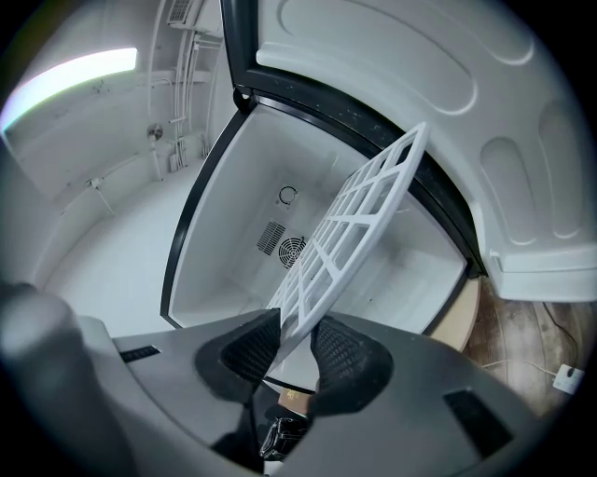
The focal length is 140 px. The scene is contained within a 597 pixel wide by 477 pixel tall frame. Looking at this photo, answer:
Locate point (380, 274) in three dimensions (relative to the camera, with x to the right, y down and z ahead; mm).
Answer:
(238, 100, 360)

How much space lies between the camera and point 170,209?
1.24 m

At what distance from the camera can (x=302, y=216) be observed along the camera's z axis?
0.36 metres

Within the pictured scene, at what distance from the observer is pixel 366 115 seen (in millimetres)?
82

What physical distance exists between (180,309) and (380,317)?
0.43m

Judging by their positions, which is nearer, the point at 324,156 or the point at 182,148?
the point at 324,156

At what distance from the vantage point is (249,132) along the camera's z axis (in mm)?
153

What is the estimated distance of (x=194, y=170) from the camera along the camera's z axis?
169.3cm

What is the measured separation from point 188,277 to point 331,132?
0.962ft

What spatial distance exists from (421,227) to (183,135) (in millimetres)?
2537

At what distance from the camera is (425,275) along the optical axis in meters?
0.22

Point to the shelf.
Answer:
(359,224)

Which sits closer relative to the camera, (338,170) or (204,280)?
(338,170)

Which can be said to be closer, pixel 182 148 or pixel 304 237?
pixel 304 237

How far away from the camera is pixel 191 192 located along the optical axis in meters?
0.15

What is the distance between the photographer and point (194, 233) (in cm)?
16.9

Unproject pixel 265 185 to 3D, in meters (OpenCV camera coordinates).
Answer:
(-0.071, -0.123, 0.308)

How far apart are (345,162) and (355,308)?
1.271 feet
